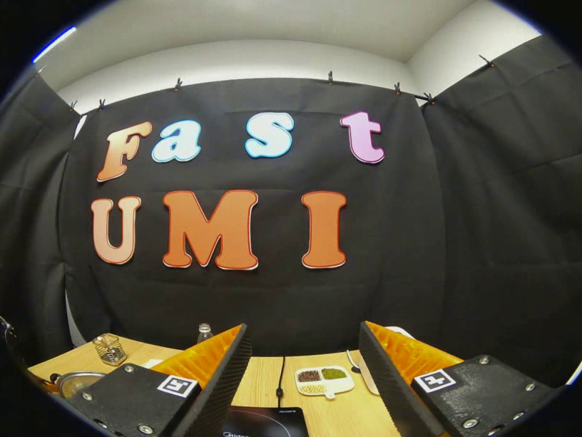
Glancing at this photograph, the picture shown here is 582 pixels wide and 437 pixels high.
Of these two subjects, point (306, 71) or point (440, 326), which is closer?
point (440, 326)

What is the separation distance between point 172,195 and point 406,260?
91.5cm

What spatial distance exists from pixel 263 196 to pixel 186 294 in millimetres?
475

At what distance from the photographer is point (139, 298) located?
0.658 meters

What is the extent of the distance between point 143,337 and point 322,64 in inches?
95.95

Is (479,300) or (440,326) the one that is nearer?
(479,300)

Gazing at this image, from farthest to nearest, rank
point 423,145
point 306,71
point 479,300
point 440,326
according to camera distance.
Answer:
point 306,71 > point 423,145 > point 440,326 > point 479,300

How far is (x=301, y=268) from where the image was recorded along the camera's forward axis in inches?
29.19

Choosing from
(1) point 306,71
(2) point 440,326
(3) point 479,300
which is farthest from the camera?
(1) point 306,71

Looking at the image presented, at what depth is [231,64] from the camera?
57.66 inches

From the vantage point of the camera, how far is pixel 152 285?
2.220 ft

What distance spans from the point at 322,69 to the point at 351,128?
1247 millimetres

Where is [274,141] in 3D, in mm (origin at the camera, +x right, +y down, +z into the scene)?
(-63, -333, 826)

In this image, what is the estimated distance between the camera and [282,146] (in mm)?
825

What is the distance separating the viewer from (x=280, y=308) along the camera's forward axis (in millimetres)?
711

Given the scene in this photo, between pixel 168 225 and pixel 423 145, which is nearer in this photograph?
pixel 168 225

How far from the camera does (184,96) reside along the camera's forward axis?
0.836 m

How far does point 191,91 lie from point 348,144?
0.788m

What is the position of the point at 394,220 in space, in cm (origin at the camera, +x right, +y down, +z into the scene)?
(39.7, 0.5, 80.9)

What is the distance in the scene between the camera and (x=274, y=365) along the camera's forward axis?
581mm

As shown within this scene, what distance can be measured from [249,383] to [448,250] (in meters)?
0.953

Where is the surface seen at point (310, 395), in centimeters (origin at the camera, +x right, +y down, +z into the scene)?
(4.4, 50.6, 40.7)

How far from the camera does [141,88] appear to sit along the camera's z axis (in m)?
1.271
